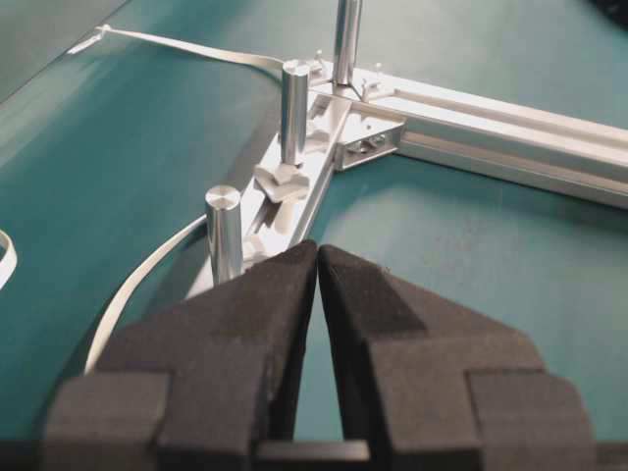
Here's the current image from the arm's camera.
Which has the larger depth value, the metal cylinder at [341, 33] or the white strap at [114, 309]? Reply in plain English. In terms of distance to the camera, between the metal cylinder at [341, 33] and the white strap at [114, 309] the larger belongs to the metal cylinder.
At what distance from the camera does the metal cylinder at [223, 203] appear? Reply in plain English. The metal cylinder at [223, 203] has a depth from the camera of 21.8 centimeters.
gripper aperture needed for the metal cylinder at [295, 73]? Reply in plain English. From the image, the width of the metal cylinder at [295, 73] is estimated at 1.1 centimeters.
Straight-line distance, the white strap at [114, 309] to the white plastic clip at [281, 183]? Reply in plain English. Taking depth into account, the white strap at [114, 309] and the white plastic clip at [281, 183] are 9.2 centimeters apart.
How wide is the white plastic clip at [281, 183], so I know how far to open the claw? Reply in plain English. Width-wise, the white plastic clip at [281, 183] comes in at 2.4 centimeters.
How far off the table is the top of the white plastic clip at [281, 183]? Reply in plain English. The top of the white plastic clip at [281, 183] is 3.7 centimeters above the table.
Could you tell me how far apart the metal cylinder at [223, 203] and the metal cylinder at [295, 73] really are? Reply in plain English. The 3D distance between the metal cylinder at [223, 203] and the metal cylinder at [295, 73] comes to 8.4 centimeters.
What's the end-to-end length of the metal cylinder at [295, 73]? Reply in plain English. The true length of the metal cylinder at [295, 73], not its pixel size, is 4.9 centimeters.
